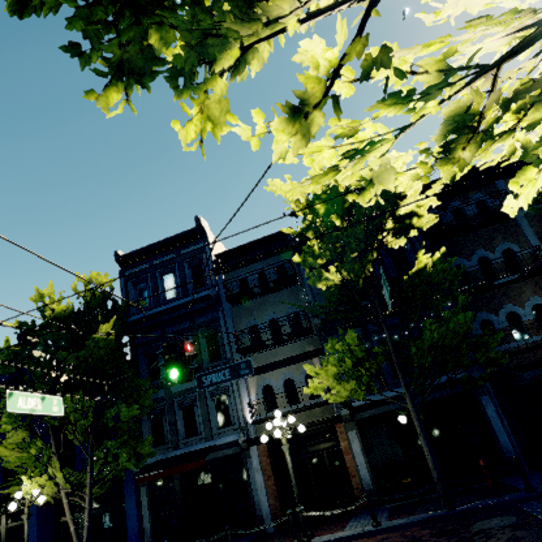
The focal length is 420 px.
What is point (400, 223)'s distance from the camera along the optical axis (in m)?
13.3

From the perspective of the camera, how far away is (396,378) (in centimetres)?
1655

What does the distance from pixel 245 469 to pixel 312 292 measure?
7.92m

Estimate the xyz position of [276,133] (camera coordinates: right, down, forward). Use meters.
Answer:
(0.03, -0.66, 2.03)

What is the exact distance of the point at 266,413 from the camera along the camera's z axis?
643 inches

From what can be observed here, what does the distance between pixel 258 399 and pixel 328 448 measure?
335 cm

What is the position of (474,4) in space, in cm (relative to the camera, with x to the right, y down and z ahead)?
(109, -142, 229)

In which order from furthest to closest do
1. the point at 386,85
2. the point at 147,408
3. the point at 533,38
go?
the point at 147,408, the point at 533,38, the point at 386,85

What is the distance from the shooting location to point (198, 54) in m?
2.05

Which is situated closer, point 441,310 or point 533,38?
point 533,38

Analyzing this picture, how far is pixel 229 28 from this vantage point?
1.81 metres

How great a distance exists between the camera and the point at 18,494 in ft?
47.3

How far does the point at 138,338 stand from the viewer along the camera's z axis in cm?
2091

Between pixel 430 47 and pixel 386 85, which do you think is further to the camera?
pixel 430 47

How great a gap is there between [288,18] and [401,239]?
12895mm

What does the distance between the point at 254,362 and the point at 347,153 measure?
16784 mm

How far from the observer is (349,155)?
2.65 metres

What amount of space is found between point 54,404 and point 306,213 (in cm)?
894

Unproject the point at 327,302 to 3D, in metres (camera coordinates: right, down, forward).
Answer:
(2.13, 1.22, 15.76)

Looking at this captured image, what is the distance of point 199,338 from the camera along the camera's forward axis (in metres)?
20.1

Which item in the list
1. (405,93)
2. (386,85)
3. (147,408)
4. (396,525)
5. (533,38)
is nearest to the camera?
(386,85)

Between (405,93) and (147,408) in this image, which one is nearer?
(405,93)

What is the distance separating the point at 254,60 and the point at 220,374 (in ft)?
33.0
